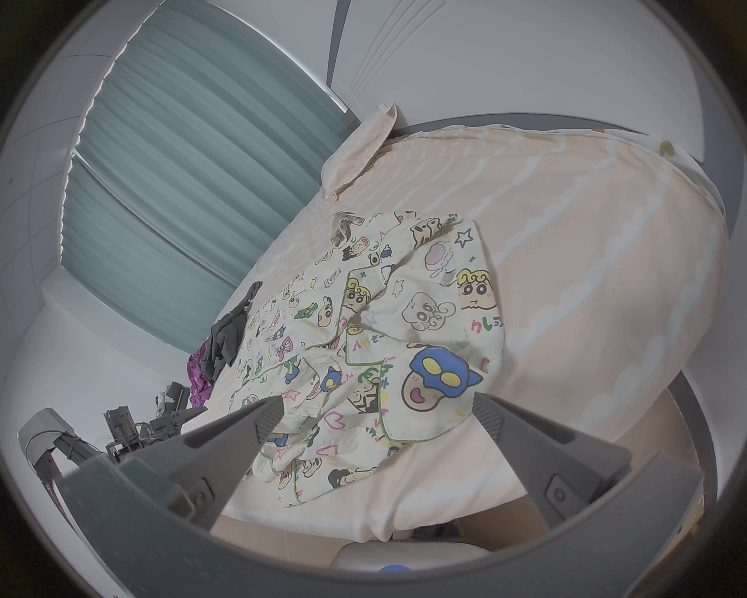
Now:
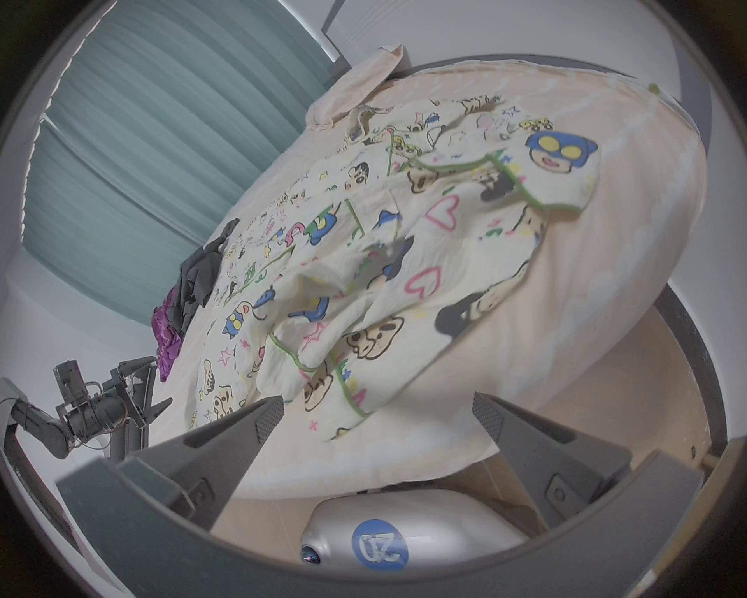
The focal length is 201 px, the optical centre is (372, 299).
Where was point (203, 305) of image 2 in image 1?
[229, 365]
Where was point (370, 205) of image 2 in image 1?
[320, 363]
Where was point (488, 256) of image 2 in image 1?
[366, 446]
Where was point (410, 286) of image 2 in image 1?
[319, 451]
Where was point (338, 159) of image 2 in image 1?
[324, 267]
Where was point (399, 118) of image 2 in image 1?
[369, 233]
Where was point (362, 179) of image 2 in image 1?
[329, 314]
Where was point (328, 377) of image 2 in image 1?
[290, 474]
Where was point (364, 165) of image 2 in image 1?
[330, 301]
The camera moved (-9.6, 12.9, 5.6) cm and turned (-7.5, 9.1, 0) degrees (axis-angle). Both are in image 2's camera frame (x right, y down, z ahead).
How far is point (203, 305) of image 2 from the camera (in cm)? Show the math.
Match in image 1: (229, 365)
Lens distortion: too large to triangulate
Depth ≈ 42.9 cm
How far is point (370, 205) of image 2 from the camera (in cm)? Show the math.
Match in image 1: (320, 363)
Lens distortion: small
With the camera's turn undone = (320, 363) rotated by (7.5, -9.1, 0) degrees = (287, 338)
Parallax in y = 338 - 205 = 133 px
Pixels from centre = 338 - 299 = 39 px
Depth = (focal length × move down - pixels from centre × move ahead) / parallax = (201 × 12.9 - 39 × 5.6) / 133 = (2592.9 - 218.4) / 133 = 2374.5 / 133 = 17.9 cm
